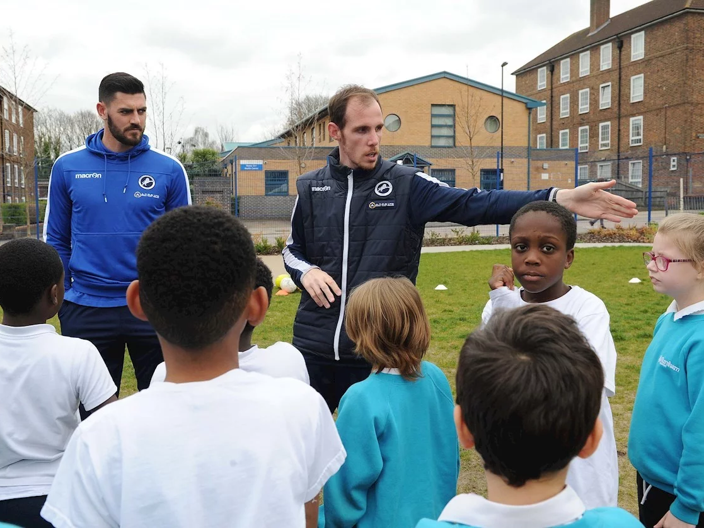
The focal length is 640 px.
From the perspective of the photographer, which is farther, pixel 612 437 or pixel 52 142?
pixel 52 142

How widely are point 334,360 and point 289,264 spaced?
601mm

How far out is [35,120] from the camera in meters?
52.7

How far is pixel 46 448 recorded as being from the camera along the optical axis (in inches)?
98.2

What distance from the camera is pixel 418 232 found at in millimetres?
3652

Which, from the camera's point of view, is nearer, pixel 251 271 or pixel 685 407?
pixel 251 271

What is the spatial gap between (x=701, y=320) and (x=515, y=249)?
0.78m

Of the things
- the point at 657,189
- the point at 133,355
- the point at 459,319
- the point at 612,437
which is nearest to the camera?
the point at 612,437

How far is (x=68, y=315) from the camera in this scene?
383 centimetres

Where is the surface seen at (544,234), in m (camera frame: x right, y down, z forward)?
(0.86, -0.13, 2.90)

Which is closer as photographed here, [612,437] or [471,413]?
[471,413]

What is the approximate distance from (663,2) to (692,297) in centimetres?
5271

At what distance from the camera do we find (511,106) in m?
42.5

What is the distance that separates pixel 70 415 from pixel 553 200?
8.15 ft

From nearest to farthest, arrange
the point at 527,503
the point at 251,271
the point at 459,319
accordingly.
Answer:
the point at 527,503 → the point at 251,271 → the point at 459,319

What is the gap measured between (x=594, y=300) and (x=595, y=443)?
4.61 feet

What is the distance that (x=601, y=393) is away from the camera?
58.4 inches

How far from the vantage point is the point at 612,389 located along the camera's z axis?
2585 mm

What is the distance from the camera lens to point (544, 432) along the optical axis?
4.49ft

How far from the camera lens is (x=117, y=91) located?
13.0 feet

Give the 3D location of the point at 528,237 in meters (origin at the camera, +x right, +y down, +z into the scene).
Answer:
(0.79, -0.12, 2.92)

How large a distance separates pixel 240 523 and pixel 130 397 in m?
0.40

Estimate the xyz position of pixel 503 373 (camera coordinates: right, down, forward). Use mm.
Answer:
(329, 239, 1414)
